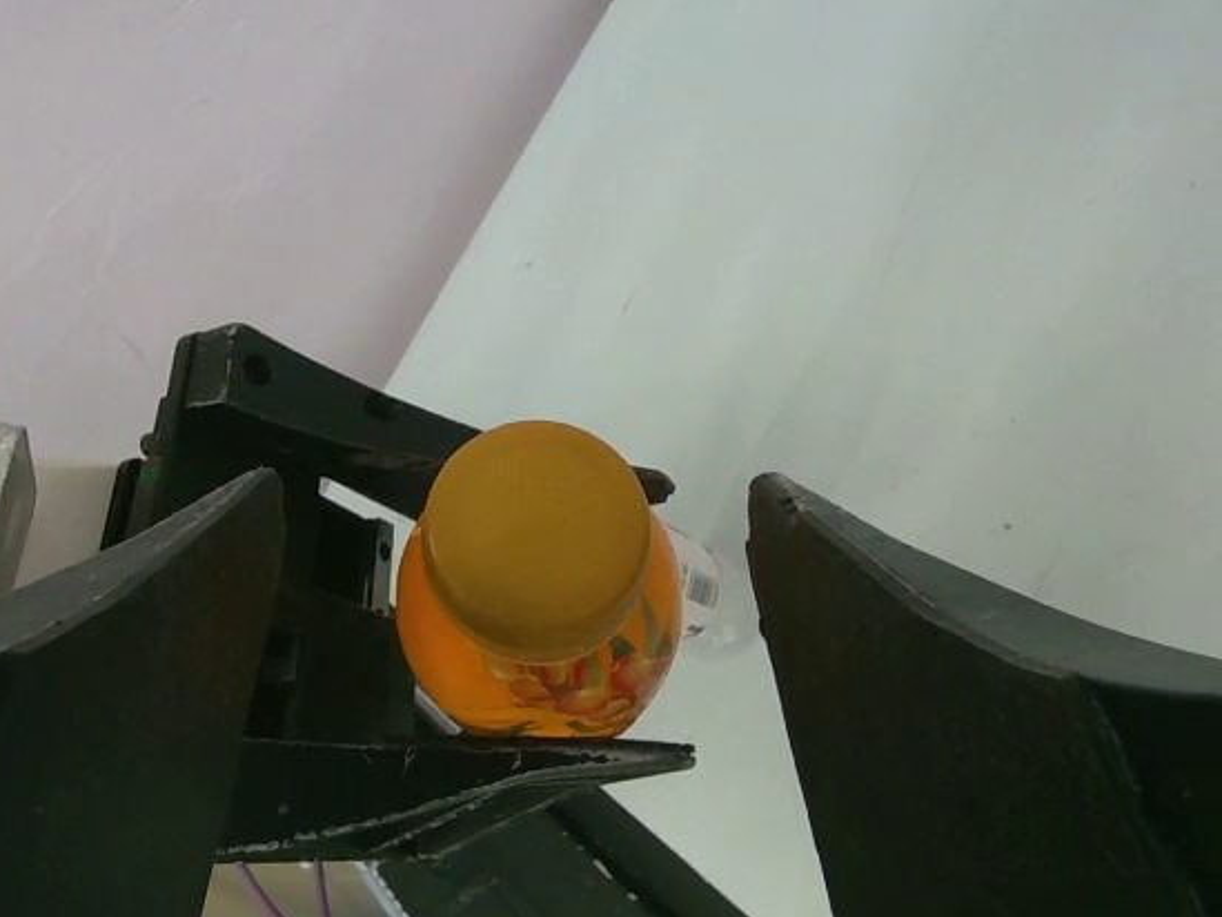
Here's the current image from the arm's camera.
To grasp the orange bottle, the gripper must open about 5.9 centimetres.
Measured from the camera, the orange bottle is 14.7 centimetres away.
